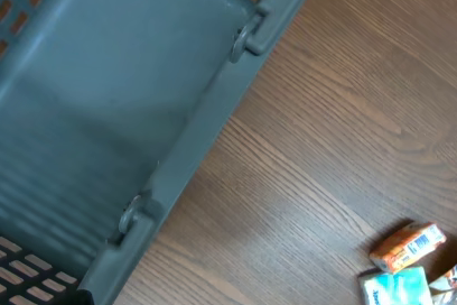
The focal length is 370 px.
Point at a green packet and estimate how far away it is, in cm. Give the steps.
Position in the image: (395, 293)
Endpoints: (366, 301), (427, 285)
Span in pixels = √((427 − 366)² + (301 − 285)²) = 63 px
Real span ≈ 7.6 cm
Distance = focal length × real span ÷ span in pixels = 370 × 7.6 ÷ 63 = 44.6 cm
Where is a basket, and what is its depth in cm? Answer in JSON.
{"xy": [87, 75], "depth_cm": 40.7}
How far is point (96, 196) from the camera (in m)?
0.403
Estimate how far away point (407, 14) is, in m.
0.473
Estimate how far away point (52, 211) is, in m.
0.397
